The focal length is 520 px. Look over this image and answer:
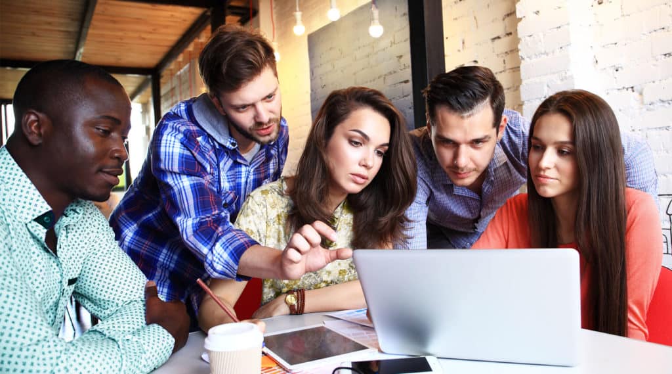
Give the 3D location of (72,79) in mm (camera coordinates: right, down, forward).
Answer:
(-579, -237, 1150)

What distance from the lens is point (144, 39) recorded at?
677 centimetres

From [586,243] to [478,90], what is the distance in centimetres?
62

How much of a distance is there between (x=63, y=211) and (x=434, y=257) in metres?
0.83

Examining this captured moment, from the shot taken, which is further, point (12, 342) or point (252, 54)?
point (252, 54)

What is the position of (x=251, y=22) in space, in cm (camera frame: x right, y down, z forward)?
(-87, -168, 535)

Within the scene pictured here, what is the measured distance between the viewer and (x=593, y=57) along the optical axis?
2.40 meters

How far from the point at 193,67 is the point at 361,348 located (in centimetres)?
618

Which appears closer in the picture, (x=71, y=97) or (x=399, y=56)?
(x=71, y=97)

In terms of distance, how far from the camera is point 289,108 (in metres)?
4.98

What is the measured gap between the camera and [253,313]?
1.66 metres

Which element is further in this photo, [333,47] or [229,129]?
[333,47]

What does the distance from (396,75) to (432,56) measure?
96 cm

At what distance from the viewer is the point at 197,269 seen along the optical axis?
72.7 inches

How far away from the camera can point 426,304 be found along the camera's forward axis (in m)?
0.96

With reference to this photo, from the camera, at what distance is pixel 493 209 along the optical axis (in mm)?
2168

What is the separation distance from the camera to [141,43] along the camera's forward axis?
694cm

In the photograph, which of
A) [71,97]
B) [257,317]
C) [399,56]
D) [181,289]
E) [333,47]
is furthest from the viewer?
[333,47]

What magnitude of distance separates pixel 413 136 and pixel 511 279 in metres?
1.26

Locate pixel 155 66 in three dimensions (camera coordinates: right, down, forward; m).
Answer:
(-2.81, -1.89, 8.17)

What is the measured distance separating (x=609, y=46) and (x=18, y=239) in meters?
2.40

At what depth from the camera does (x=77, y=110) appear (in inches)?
44.5

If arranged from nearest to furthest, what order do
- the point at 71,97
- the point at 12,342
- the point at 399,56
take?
the point at 12,342, the point at 71,97, the point at 399,56
